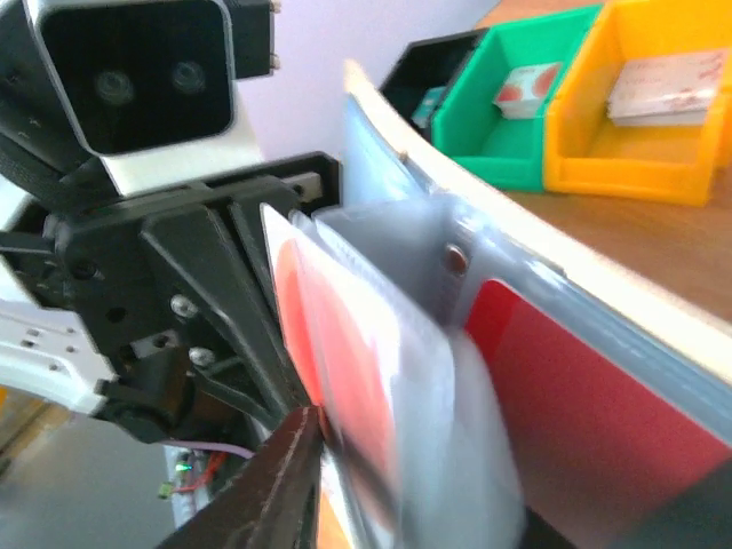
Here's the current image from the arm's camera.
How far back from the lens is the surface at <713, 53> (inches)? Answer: Roughly 14.9 in
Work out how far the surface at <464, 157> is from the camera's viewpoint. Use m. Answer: Roughly 0.449 m
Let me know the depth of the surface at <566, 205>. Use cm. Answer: Roughly 40.6 cm
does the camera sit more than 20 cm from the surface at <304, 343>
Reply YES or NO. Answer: NO
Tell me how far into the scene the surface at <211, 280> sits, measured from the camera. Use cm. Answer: Roughly 11.9 cm
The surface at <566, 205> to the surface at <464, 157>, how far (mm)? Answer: Roughly 108 mm
